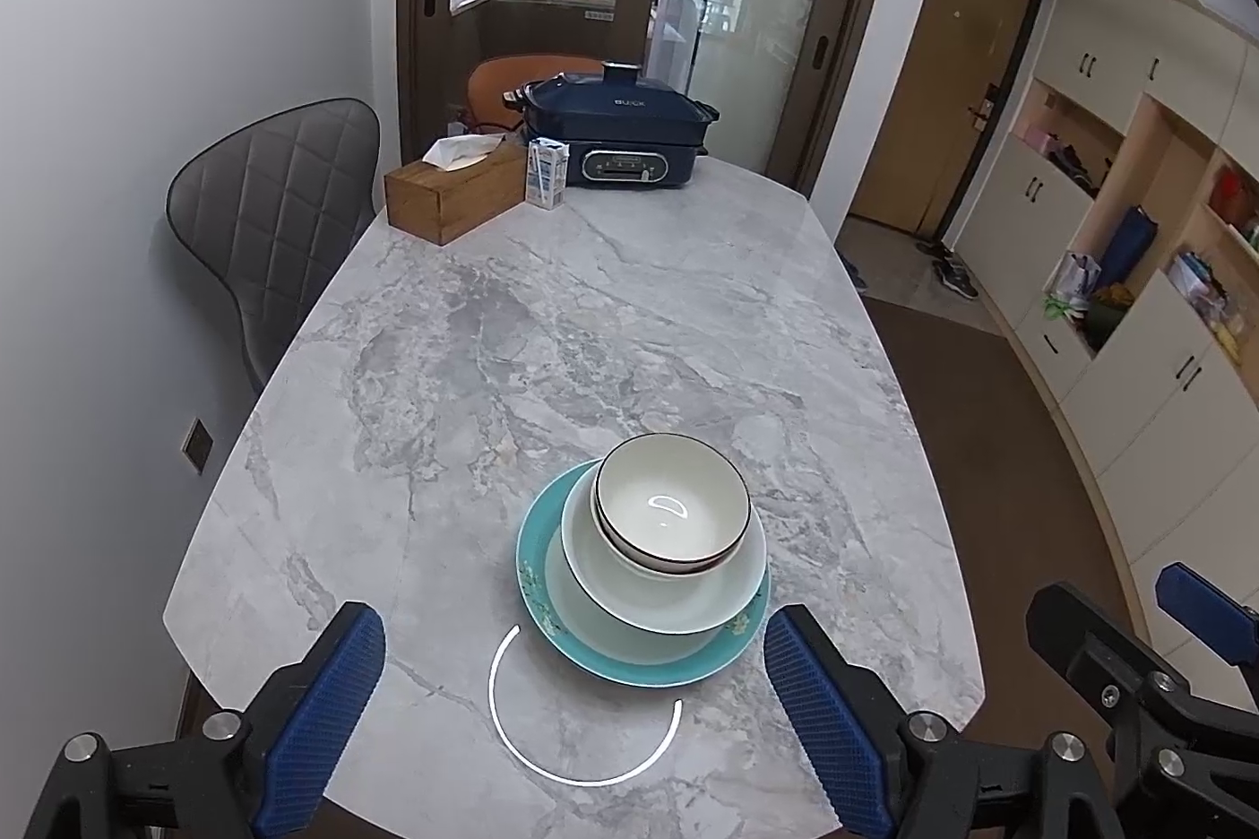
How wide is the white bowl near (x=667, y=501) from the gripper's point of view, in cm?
About 11 centimetres
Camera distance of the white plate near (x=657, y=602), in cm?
About 37 centimetres
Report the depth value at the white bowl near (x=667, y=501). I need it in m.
About 0.40 metres
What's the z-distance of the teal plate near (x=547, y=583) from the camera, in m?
About 0.42 metres
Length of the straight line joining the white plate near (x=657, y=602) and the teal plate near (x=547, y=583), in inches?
About 4 inches
